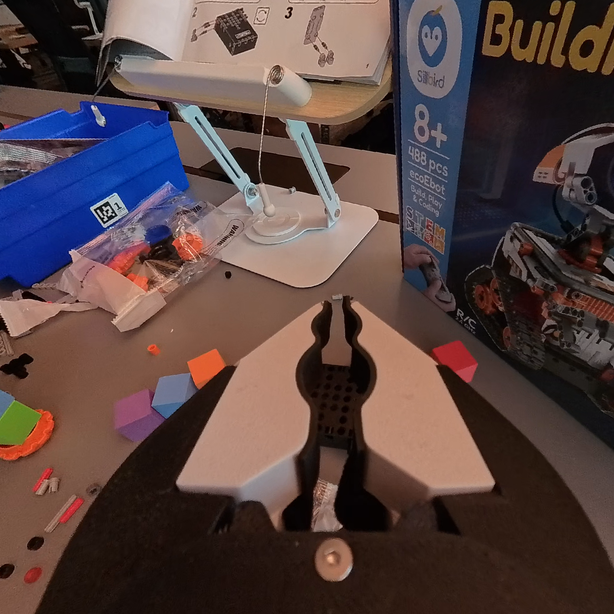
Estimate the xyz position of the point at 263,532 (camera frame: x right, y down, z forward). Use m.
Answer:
(-0.007, 0.037, 0.050)

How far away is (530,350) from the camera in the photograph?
21.3 centimetres

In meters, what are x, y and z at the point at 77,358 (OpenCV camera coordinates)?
(-0.218, 0.053, 0.333)

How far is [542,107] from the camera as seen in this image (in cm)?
14.1

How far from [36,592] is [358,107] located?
36.7 cm

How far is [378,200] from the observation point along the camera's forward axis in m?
0.452

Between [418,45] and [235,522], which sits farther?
[418,45]

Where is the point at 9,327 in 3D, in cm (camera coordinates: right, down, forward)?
(-30.0, 2.4, 36.3)

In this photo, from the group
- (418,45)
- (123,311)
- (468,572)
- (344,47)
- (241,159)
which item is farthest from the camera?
(241,159)

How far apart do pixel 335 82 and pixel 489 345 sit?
0.228 metres

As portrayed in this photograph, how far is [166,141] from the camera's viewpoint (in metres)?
0.504

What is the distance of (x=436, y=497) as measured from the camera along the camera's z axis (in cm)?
5.7

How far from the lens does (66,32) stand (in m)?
2.109

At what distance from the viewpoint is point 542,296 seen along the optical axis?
0.601 feet

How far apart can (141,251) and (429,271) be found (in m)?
0.340

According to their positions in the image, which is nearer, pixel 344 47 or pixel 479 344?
pixel 344 47

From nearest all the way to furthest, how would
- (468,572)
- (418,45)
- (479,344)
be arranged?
(468,572) < (418,45) < (479,344)

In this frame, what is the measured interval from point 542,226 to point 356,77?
0.151 meters

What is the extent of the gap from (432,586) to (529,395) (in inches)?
9.45

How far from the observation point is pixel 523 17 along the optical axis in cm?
13.5

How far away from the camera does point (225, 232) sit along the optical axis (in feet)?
1.304

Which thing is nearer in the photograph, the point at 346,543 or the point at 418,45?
the point at 346,543

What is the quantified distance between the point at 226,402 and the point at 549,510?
72 mm
